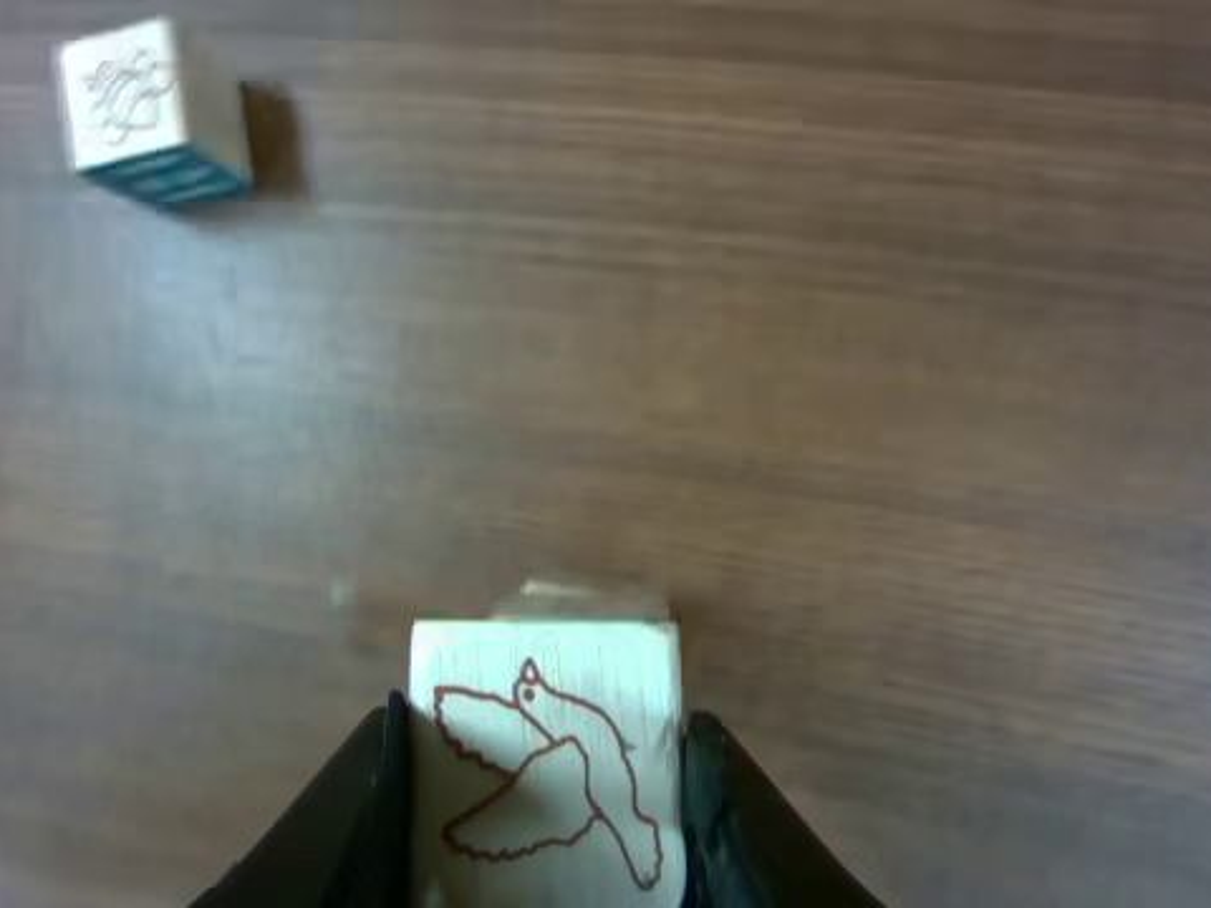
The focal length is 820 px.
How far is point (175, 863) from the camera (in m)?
0.217
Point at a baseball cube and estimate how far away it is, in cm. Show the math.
Position in the image: (152, 117)
Edge pixels: (63, 128), (240, 101)
Apparent span = √((240 - 63)² + (128 - 101)²) = 179 px
Real span ≈ 4.2 cm
Depth = focal length · real span / apparent span = 820 · 4.2 / 179 = 19.2 cm
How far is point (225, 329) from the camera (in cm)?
21.7
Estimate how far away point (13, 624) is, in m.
0.225
